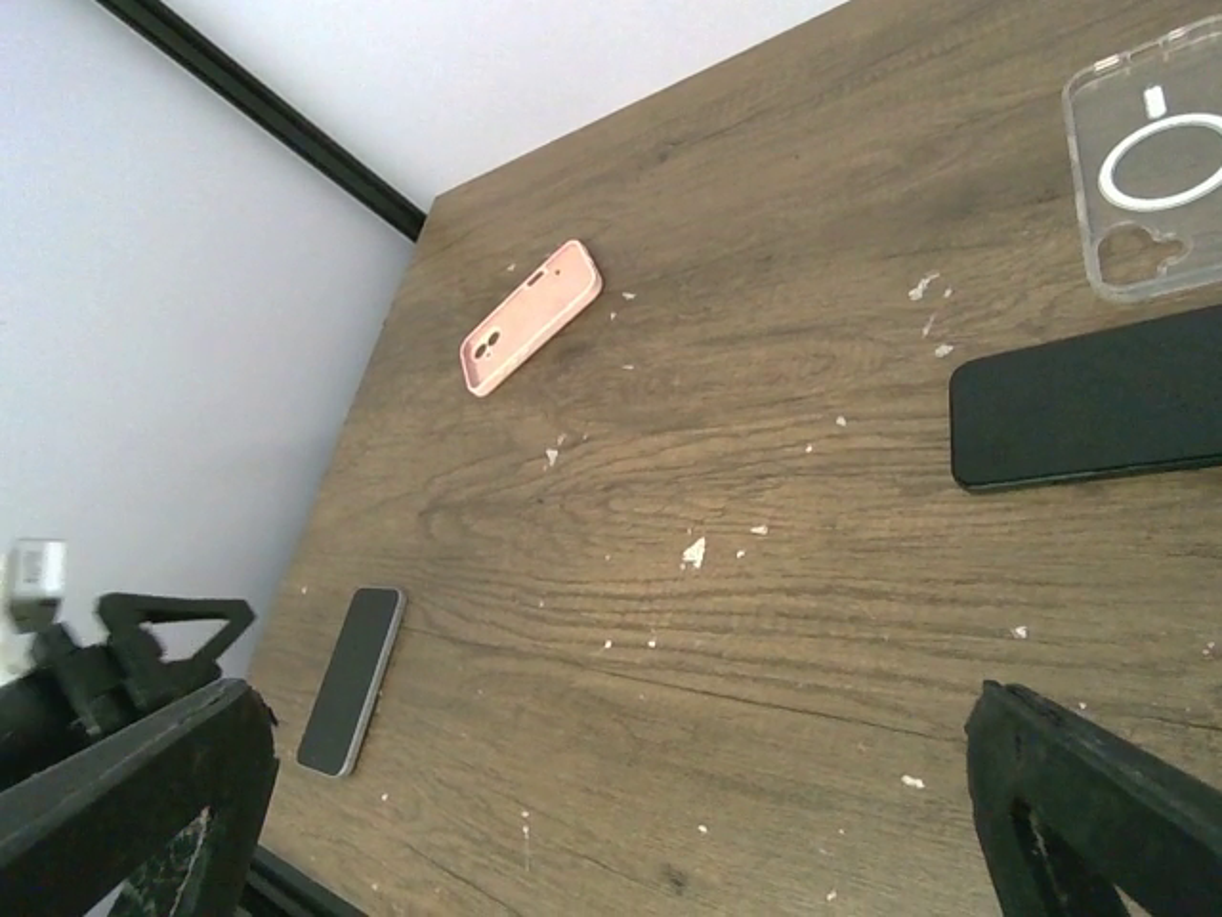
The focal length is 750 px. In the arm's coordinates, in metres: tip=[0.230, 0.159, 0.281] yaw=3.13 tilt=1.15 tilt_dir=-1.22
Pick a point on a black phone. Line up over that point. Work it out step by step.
Black phone: pixel (1114, 402)
Spot straight below the gripper: (1075, 875)
Offset right in the picture ~ 0.071 m
Offset up in the picture ~ 0.176 m
Picture right, in the arm's axes = (cos(yaw), sin(yaw)) = (cos(3.13), sin(3.13)) = (-1.000, 0.012)
Picture up, in the arm's axes = (-sin(yaw), cos(yaw)) = (-0.012, -1.000)
Move = offset right * picture right + offset up * picture up = 0.071 * (-1.000, 0.012) + 0.176 * (-0.012, -1.000) = (-0.073, -0.175) m
New position = tip + move = (0.230, 0.159) + (-0.073, -0.175) = (0.157, -0.016) m
Length of the move = sqrt((-0.073)**2 + (-0.175)**2) = 0.190 m
Already lined up (within 0.02 m)? 0.190 >= 0.02, so no
